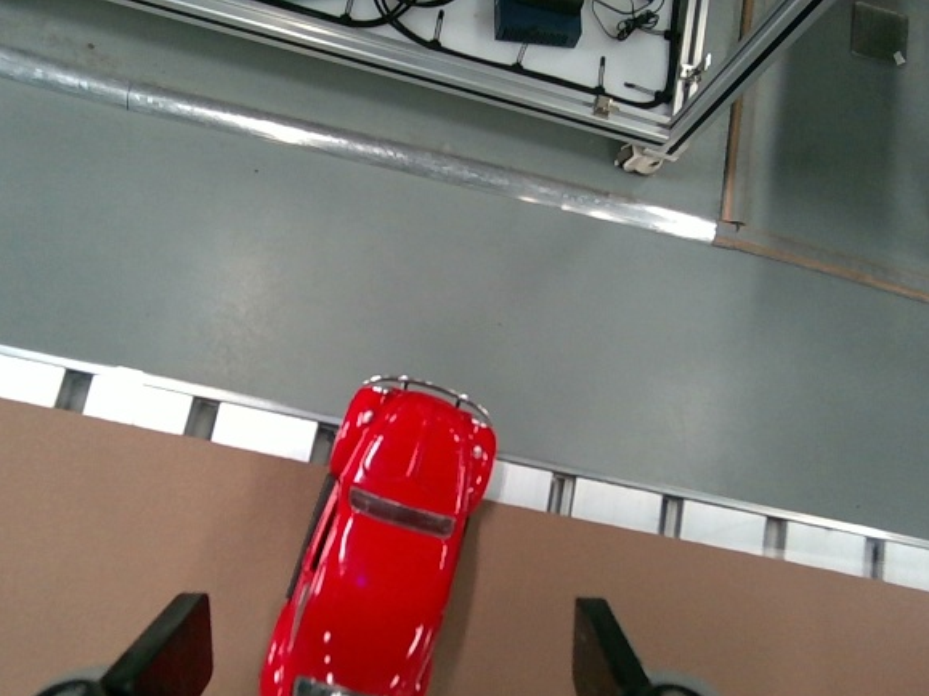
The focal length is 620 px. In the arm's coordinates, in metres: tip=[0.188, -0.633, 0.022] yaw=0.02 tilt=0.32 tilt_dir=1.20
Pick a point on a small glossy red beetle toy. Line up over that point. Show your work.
Small glossy red beetle toy: pixel (384, 568)
Where the gripper would land: (398, 612)
Error right in the picture ≈ -0.004 m
Error up in the picture ≈ 0.012 m
Picture right, in the arm's axes = (cos(yaw), sin(yaw)) = (cos(0.02), sin(0.02)) = (1.000, 0.020)
Picture up, in the arm's axes = (-sin(yaw), cos(yaw)) = (-0.020, 1.000)
Move = error right × picture right + error up × picture up = -0.004 × (1.000, 0.020) + 0.012 × (-0.020, 1.000) = (-0.004, 0.012) m
Target = tip + move = (0.188, -0.633) + (-0.004, 0.012) = (0.184, -0.621) m
Distance to move = √((-0.004)² + 0.012²) = 0.013 m
Lined up before moving (within 0.02 m)? 0.013 < 0.02, so yes
